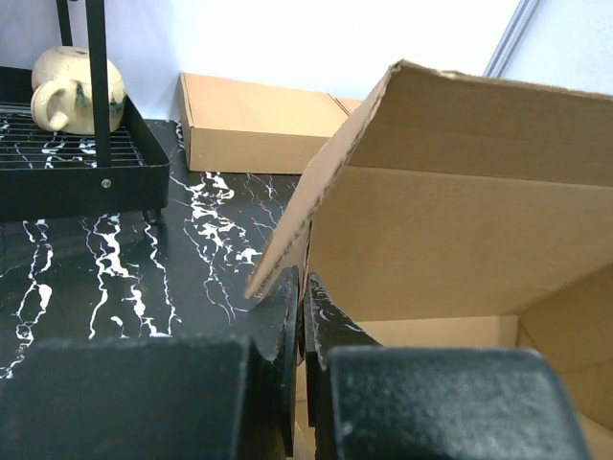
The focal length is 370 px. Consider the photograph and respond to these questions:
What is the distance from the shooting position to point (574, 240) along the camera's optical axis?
24.0 cm

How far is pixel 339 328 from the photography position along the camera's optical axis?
0.086 meters

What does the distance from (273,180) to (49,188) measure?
10.61 inches

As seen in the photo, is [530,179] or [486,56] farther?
[486,56]

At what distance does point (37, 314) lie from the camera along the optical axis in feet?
0.944

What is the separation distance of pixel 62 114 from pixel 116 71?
0.089 m

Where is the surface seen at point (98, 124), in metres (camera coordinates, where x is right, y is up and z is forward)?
(-0.177, 0.092, 0.312)

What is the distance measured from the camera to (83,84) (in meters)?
0.434

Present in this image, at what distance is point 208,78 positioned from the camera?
23.11 inches

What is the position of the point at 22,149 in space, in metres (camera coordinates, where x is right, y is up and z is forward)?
(-0.342, 0.101, 0.442)

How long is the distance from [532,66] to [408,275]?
2.352 feet

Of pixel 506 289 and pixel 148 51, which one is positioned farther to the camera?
pixel 148 51

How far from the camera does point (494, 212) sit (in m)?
0.207

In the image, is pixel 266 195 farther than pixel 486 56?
No

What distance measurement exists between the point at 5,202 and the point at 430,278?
1.123 feet

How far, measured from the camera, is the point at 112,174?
33.8 centimetres

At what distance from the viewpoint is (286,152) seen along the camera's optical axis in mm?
519

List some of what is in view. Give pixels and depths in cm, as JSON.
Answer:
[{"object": "cream mug", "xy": [72, 86], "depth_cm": 42.9}, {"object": "box wall", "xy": [450, 220], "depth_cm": 20.8}]
